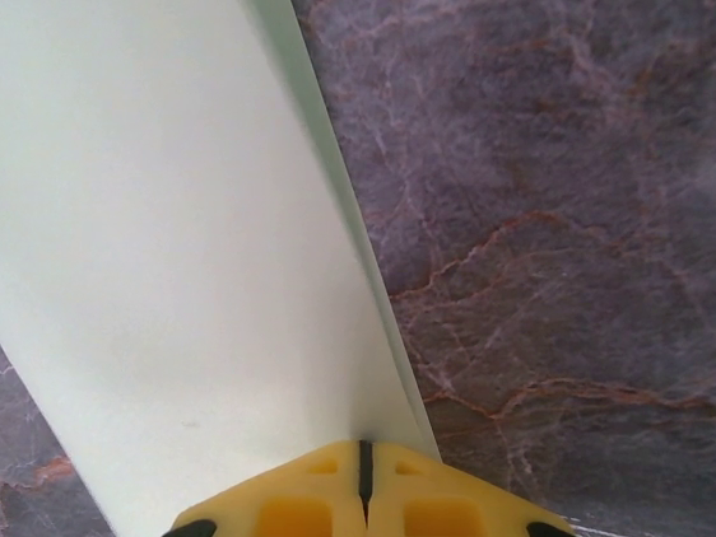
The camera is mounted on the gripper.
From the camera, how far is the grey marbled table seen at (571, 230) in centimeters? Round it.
6

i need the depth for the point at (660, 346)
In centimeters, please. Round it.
7

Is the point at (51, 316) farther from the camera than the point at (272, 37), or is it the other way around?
point at (51, 316)

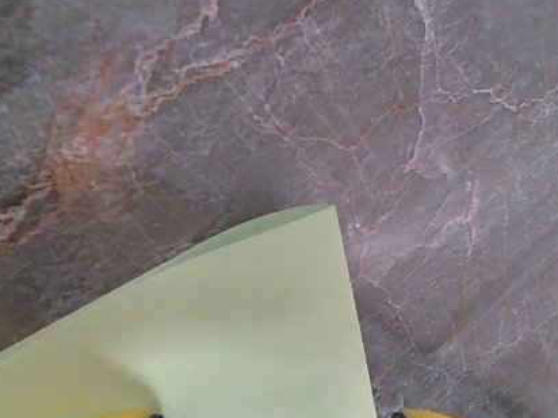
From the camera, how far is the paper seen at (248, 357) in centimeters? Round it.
10

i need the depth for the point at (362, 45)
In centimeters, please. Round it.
9

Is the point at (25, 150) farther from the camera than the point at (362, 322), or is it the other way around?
point at (362, 322)

